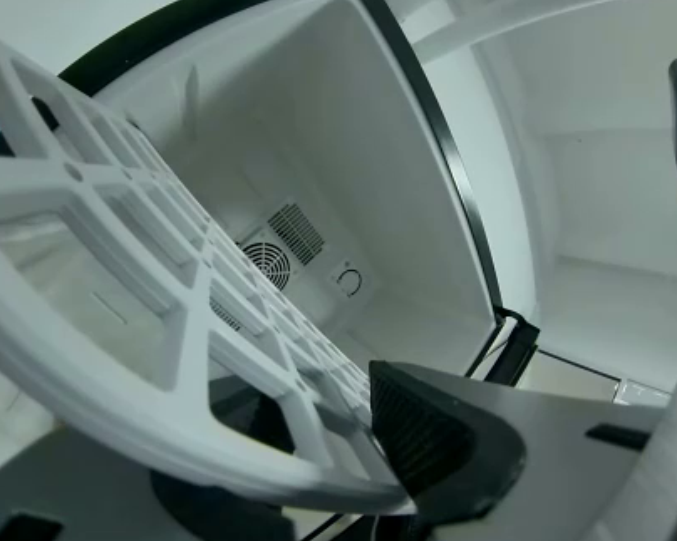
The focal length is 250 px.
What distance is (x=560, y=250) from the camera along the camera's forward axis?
2216 mm

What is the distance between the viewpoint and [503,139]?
120.4 centimetres

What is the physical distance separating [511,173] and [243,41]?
5.670 feet

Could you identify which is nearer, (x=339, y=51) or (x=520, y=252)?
(x=339, y=51)

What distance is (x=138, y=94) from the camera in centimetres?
7.7

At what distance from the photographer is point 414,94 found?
14.3 cm

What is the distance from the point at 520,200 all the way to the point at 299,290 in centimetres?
173.3

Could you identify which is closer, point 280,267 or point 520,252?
point 280,267

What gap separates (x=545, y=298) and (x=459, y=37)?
101.83 inches

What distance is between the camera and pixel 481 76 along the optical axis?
39.37 inches

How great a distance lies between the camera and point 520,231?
151.2 cm

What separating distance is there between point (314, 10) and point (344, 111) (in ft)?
0.283

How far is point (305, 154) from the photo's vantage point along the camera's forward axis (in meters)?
0.293

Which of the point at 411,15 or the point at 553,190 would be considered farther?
the point at 553,190

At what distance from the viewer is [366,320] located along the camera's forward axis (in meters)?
0.403

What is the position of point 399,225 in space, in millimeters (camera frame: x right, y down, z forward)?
(67, -49, 268)

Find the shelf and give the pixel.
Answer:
(109, 253)

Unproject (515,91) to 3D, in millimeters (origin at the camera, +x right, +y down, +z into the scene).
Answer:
(1178, -1127, 1203)
